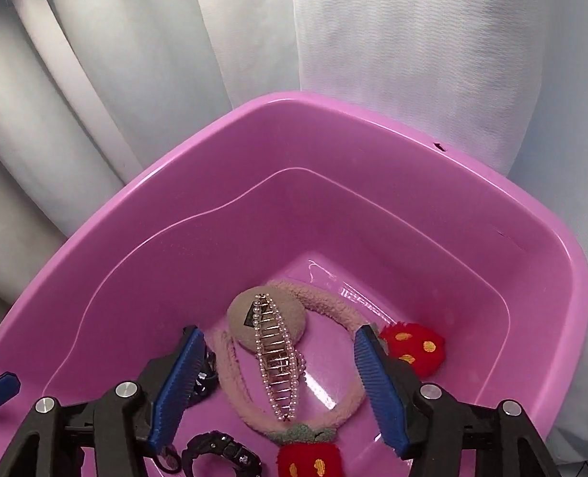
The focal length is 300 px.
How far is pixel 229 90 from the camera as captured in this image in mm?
243

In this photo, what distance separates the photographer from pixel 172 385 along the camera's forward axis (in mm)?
75

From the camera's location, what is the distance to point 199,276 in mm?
247

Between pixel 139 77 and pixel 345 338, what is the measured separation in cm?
33.2

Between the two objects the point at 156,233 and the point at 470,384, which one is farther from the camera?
the point at 156,233

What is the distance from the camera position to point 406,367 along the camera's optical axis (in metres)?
0.084

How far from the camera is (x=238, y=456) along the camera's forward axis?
18.0 cm

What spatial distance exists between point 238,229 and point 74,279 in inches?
5.57

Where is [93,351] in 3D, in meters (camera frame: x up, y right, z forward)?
(-0.092, -0.168, 0.193)

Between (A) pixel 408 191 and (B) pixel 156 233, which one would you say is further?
(B) pixel 156 233

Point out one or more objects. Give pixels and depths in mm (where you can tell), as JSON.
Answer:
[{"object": "basin", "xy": [163, 205], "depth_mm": 191}, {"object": "hair clip", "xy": [280, 364], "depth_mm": 240}, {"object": "watch", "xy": [224, 460]}, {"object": "headband", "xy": [340, 412], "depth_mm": 209}]

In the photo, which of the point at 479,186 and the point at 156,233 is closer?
the point at 479,186

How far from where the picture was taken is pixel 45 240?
0.307 meters

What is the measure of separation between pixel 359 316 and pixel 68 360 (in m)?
0.259

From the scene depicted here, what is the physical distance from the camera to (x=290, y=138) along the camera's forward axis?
0.220 metres

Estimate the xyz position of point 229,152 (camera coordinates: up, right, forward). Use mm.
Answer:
(63, -46, 206)

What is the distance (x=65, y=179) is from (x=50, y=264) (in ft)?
0.464

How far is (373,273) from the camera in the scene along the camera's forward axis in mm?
264
